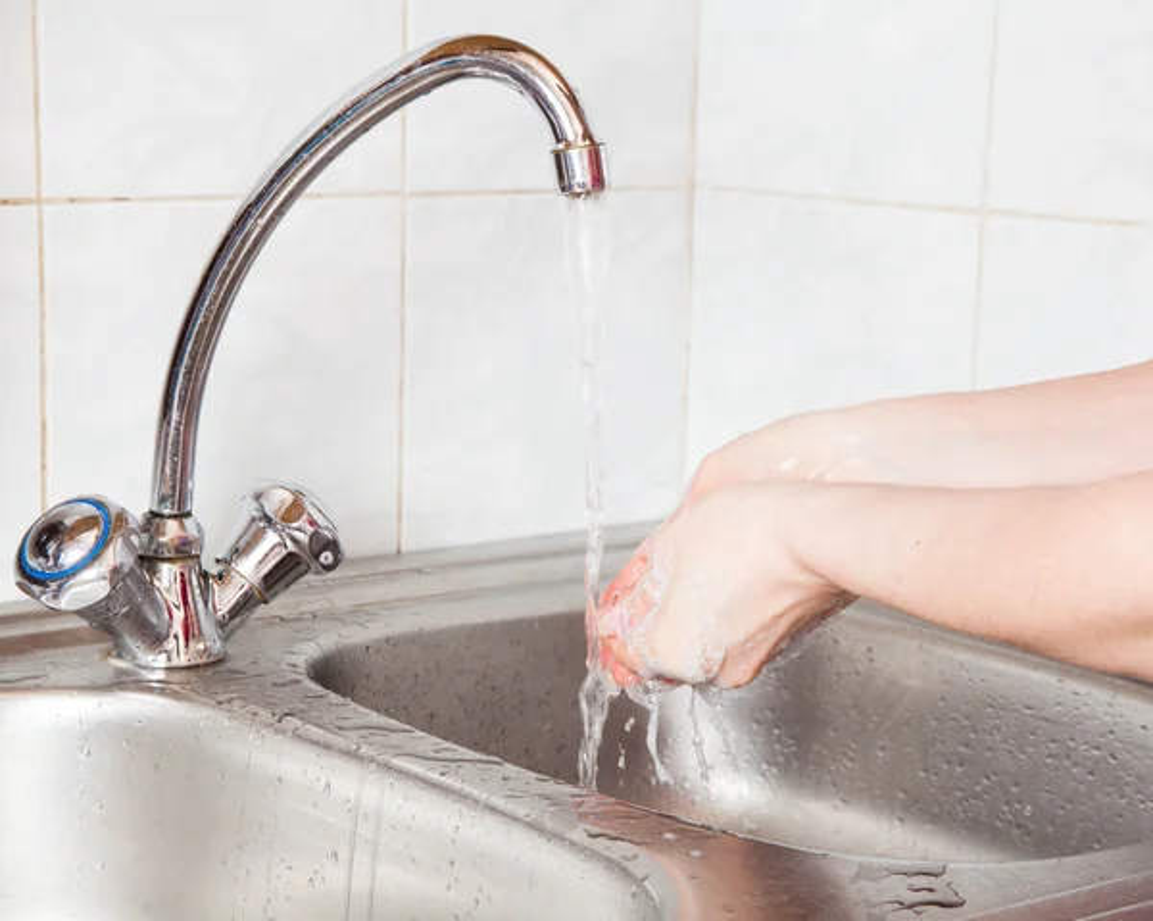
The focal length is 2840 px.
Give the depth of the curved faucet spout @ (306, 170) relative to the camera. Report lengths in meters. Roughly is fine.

Somewhere near 1.3 meters.

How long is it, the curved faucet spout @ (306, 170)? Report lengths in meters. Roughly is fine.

I'd guess 0.3 meters.

